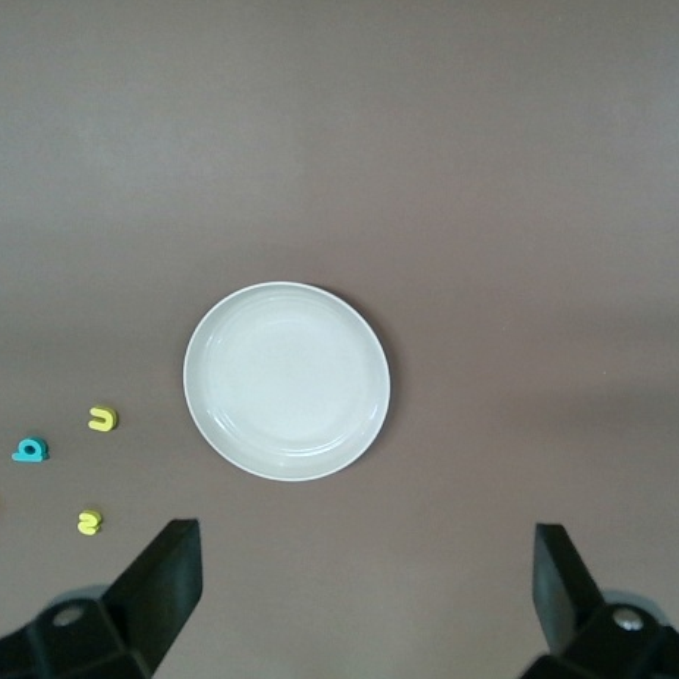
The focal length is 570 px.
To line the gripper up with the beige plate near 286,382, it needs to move 107 millimeters left.
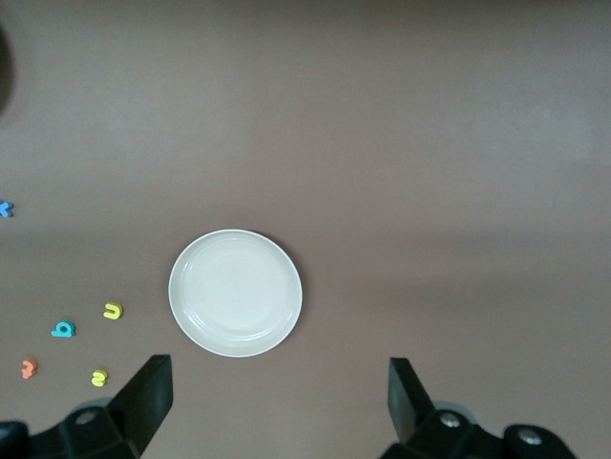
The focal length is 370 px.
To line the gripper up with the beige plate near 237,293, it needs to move 94 millimeters left.
